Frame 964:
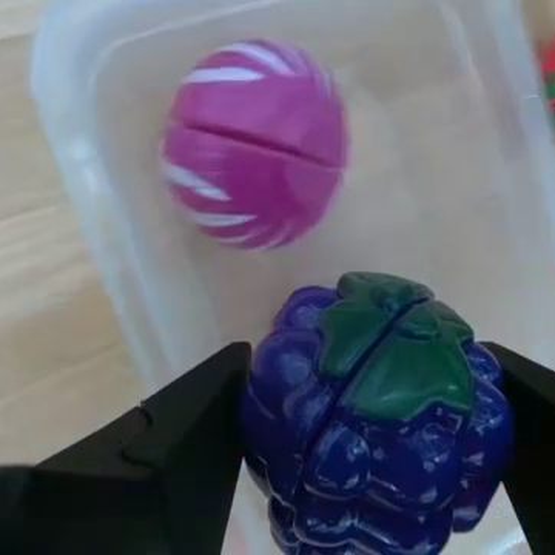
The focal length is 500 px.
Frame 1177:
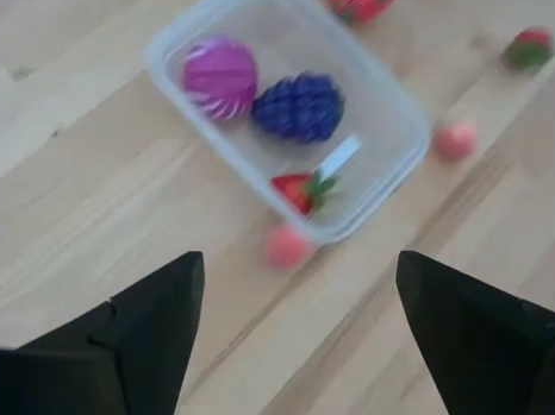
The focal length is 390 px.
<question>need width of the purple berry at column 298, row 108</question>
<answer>~4.4 centimeters</answer>
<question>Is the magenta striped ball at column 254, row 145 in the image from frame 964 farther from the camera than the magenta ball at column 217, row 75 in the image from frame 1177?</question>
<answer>No</answer>
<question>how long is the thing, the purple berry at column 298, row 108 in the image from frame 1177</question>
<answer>~6.3 centimeters</answer>
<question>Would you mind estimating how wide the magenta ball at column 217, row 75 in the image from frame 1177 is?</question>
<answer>~5.0 centimeters</answer>
